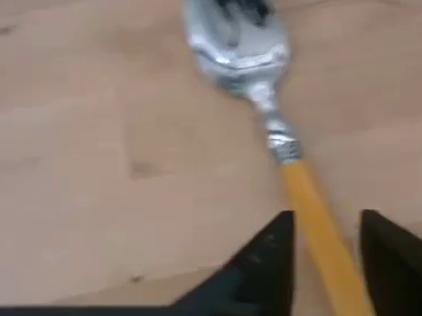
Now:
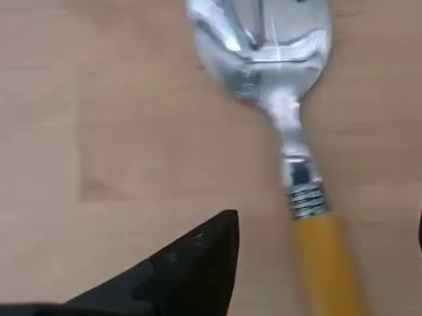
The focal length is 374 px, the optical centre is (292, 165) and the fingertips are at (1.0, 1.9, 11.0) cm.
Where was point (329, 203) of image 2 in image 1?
[303, 155]
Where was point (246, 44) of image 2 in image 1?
[230, 58]
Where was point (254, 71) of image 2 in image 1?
[238, 75]
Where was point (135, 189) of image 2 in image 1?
[169, 165]
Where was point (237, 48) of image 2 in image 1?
[224, 62]
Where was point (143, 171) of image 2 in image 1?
[172, 153]
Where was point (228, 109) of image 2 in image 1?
[224, 103]
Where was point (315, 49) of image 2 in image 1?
[280, 54]
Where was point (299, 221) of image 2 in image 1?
[282, 166]
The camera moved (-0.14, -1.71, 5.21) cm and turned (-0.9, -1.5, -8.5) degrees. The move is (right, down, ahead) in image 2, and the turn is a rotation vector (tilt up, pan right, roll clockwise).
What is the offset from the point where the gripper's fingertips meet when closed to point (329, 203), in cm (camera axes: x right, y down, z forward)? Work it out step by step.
In image 1: (303, 155)
Lens distortion: small
Without the rotation = (303, 155) rotated by (0.9, 1.5, 8.5) degrees = (315, 152)
Disparity in y = 152 − 203 = -51 px
Pixels from centre = 152 − 165 = -13 px
Depth = (focal length × move down − pixels from centre × move ahead) ÷ disparity = (374 × (-1.71) − (-13) × 5.21) ÷ (-51) = (-639.54 − (-67.73)) ÷ (-51) = -571.81 ÷ (-51) = 11.2 cm
Right of the camera = (x − centre x) × depth ÷ focal length = (329 − 292) × 11.2 ÷ 374 = 1.1 cm
Down from the camera = (y − centre y) × depth ÷ focal length = (203 − 165) × 11.2 ÷ 374 = 1.1 cm
Offset = (right, down, depth) − fingertips = (1.1, 1.1, 11.2) − (1.0, 1.9, 11.0) = (0.1, -0.8, 0.2) cm
If I closed now, would that point be between the fingertips? yes
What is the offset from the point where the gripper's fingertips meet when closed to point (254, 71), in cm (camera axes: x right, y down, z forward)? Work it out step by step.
In image 1: (238, 75)
Lens distortion: small, but the point shifts too little to triangulate reliably
Depth by eye ≈ 10.9 cm
Right of the camera = (x − centre x) × depth ÷ focal length = (254 − 292) × 10.9 ÷ 374 = -1.1 cm
Down from the camera = (y − centre y) × depth ÷ focal length = (71 − 165) × 10.9 ÷ 374 = -2.7 cm
Offset = (right, down, depth) − fingertips = (-1.1, -2.7, 10.9) − (1.0, 1.9, 11.0) = (-2.1, -4.6, -0.1) cm
If I closed now, would that point be between the fingertips? no
